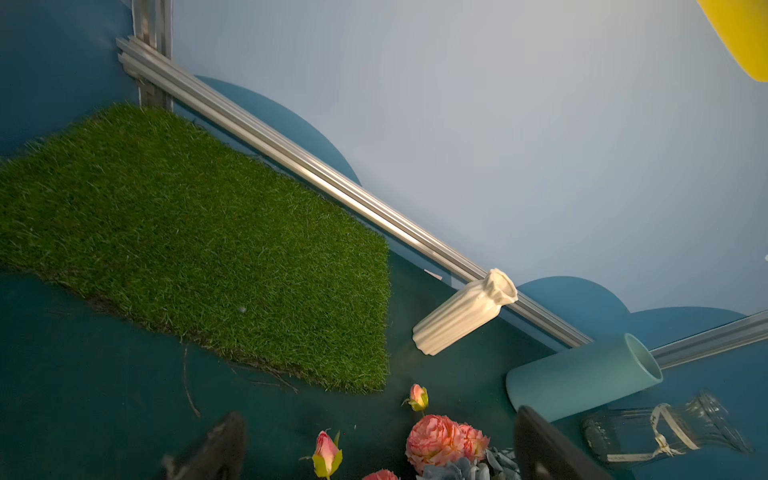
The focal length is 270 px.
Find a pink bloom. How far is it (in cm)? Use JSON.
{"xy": [436, 439], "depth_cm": 31.6}
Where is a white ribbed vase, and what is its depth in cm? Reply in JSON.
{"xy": [473, 305], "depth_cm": 36.3}
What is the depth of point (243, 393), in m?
0.292
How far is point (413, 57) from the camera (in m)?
0.366
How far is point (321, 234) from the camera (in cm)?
45.6
